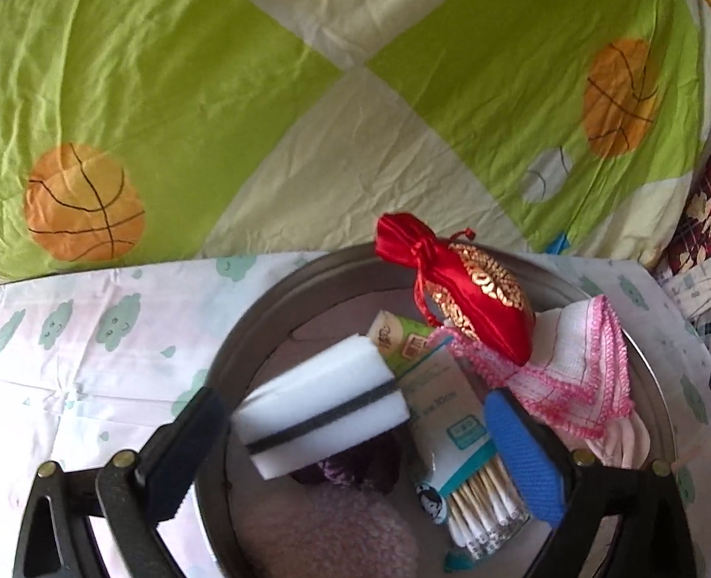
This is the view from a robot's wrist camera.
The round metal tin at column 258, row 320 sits 17.4 centimetres from the camera.
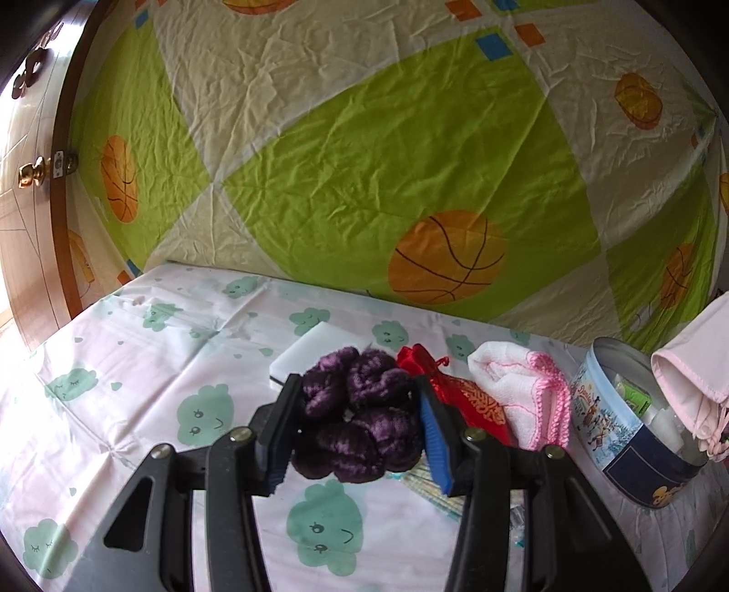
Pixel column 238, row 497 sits 5.3 centimetres from the camera.
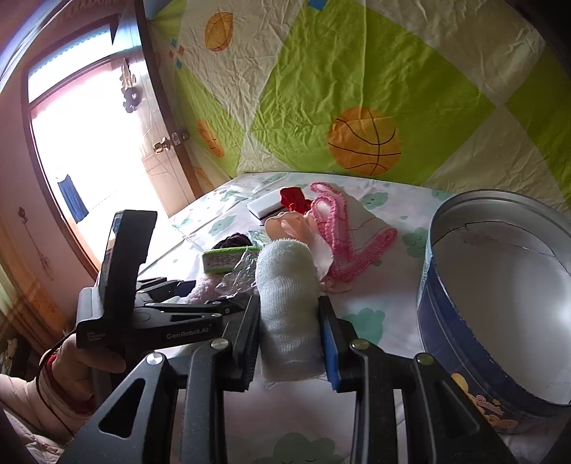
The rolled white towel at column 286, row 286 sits 11.0 centimetres from the camera.
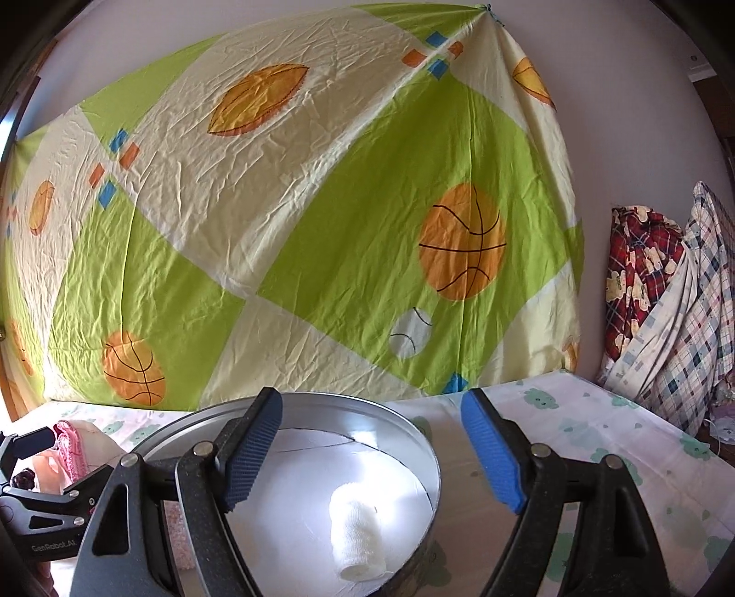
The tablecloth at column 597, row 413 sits 26.1 centimetres from the camera.
